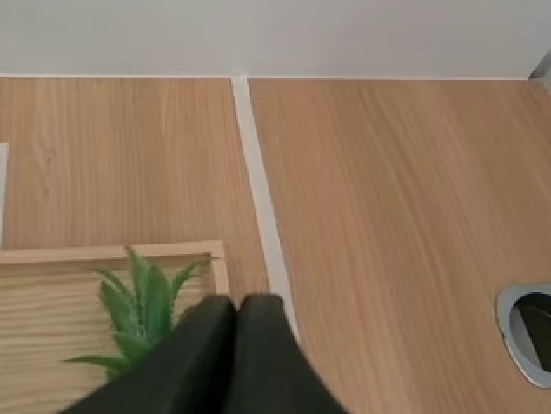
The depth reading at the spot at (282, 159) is nineteen inches.
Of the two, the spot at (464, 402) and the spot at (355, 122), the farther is the spot at (355, 122).
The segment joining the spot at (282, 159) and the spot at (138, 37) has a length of five inches.
